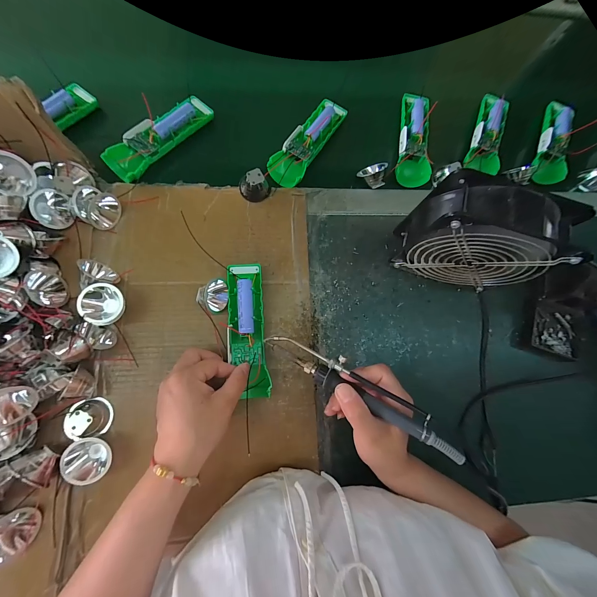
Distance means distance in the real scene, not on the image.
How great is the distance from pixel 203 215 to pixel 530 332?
0.458 metres

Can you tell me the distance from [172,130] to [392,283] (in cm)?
35.8

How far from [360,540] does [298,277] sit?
0.874 feet

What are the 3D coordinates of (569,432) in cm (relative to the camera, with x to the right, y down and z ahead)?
(41.3, 20.4, 41.3)

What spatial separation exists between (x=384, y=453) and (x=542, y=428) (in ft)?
1.330

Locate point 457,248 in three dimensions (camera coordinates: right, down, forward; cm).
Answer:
(16.5, -5.2, 28.2)

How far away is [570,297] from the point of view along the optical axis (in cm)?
32.6

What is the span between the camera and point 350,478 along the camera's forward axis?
1.037 feet

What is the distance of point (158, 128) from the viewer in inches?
13.85

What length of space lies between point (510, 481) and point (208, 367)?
68.2 cm

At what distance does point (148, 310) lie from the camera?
0.334 m

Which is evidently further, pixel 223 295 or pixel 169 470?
pixel 223 295

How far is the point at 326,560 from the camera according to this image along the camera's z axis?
0.193m

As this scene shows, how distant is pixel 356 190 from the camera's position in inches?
15.17

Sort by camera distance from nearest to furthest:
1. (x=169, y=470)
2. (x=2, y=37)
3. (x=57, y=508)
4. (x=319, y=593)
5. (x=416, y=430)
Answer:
1. (x=319, y=593)
2. (x=169, y=470)
3. (x=416, y=430)
4. (x=57, y=508)
5. (x=2, y=37)

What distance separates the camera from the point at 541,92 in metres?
0.484

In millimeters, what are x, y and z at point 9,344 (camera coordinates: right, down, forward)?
(-265, 42, 249)

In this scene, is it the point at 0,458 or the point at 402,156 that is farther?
the point at 402,156

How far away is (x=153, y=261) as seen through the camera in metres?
0.343

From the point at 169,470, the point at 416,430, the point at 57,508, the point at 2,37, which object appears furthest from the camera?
the point at 2,37

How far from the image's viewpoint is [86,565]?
0.662 ft

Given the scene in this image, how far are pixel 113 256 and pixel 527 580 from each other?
478 mm
